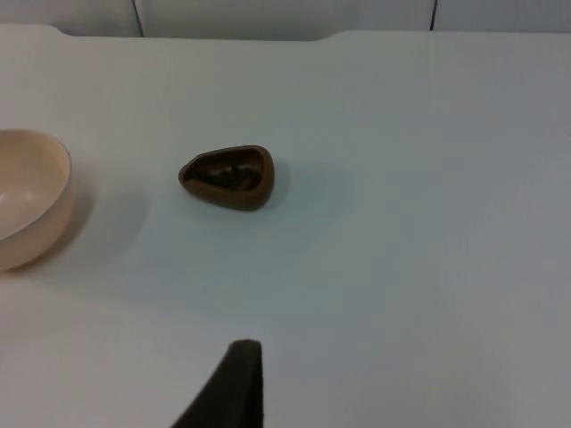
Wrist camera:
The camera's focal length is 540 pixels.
In camera coordinates, the cream bowl at pixel 28,201 has a depth of 21.3 inches.
Of the surface at 536,298 and the brown cup at pixel 227,176, the one sitting further away is the brown cup at pixel 227,176.
The z-distance from the camera to the surface at 47,337 is 17.7 inches.
Looking at the surface at 240,45 and the surface at 108,317, the camera sits closer to the surface at 108,317.
The range from the camera to the surface at 214,358 is 16.9 inches.
